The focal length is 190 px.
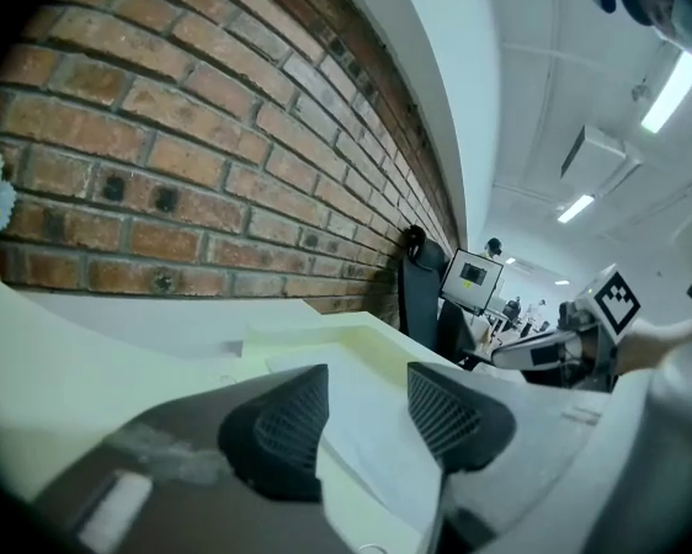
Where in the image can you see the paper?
[381,465]

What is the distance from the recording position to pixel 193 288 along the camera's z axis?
0.888 ft

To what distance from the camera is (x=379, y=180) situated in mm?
517

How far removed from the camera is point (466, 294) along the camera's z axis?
134.9 centimetres

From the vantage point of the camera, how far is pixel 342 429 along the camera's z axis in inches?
6.68

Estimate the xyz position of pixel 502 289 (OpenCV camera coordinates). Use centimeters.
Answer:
(409.2, 38.0, 392.5)

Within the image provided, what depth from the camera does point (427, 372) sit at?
81mm

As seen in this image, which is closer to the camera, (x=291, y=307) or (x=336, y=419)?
(x=336, y=419)

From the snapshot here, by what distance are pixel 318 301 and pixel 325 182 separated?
12.32 inches

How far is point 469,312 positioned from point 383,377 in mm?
1443

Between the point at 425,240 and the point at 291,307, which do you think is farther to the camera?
the point at 425,240

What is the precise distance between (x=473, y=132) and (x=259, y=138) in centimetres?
94.9

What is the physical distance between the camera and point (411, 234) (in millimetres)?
785

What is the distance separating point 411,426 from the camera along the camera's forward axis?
18.9 cm

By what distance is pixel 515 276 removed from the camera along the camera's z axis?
3724 millimetres

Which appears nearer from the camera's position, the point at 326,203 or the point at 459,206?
the point at 326,203

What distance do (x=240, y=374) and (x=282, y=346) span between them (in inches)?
2.77

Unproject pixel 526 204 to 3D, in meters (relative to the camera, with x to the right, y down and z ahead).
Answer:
(3.331, -1.328, 2.412)
